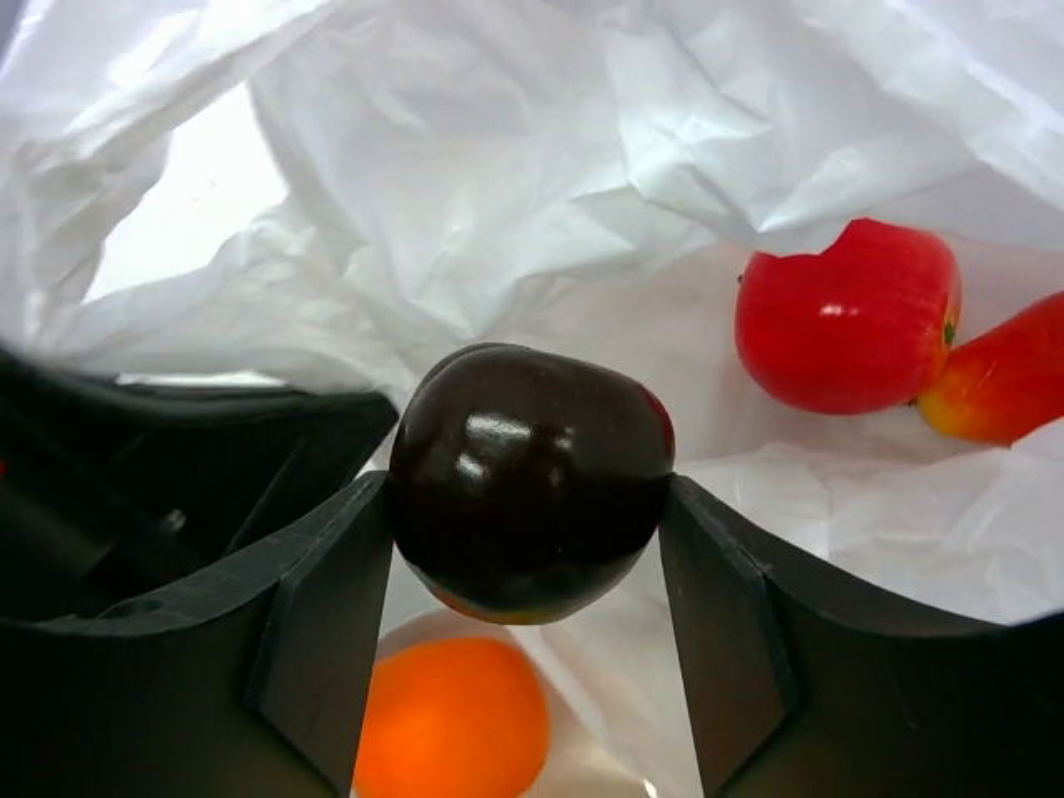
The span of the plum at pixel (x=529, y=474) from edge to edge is 5.8 centimeters.
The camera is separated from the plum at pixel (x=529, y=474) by 12.4 centimeters.
